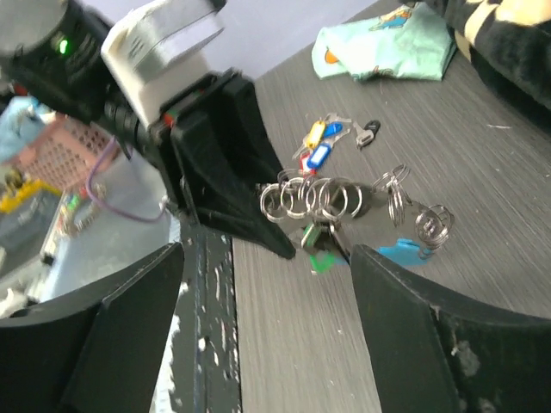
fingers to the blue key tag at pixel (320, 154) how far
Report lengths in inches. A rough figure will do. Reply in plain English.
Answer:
From the fingertips, the distance to the blue key tag at pixel (320, 154) comes to 15in.
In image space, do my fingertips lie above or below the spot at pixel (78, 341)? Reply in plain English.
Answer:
In the 2D image, the fingertips are above the spot at pixel (78, 341).
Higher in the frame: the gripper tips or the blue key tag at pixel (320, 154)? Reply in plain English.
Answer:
In the frame, the blue key tag at pixel (320, 154) appears higher than the gripper tips.
